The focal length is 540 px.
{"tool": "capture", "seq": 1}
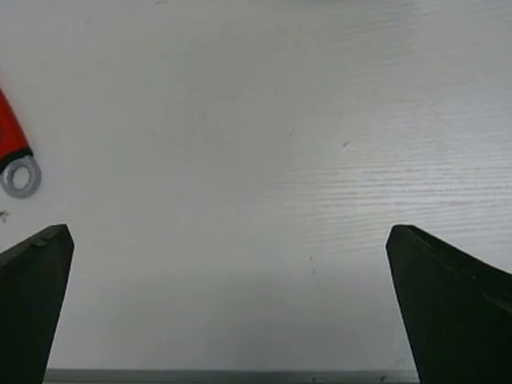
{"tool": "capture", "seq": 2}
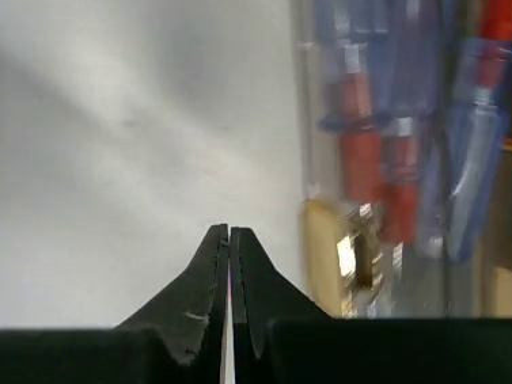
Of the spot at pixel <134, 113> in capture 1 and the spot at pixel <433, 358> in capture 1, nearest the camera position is the spot at pixel <433, 358> in capture 1.
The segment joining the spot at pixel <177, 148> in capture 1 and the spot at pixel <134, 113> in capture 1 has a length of 4 centimeters.
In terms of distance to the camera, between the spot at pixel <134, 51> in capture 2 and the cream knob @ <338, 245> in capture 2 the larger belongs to the spot at pixel <134, 51> in capture 2.
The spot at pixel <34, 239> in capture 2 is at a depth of 30 centimeters.
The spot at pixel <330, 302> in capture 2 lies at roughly 16 centimeters from the camera.
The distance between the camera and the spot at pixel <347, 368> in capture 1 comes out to 35 centimeters.
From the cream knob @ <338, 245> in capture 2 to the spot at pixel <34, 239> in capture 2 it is 21 centimeters.
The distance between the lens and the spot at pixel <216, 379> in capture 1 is 36 centimeters.
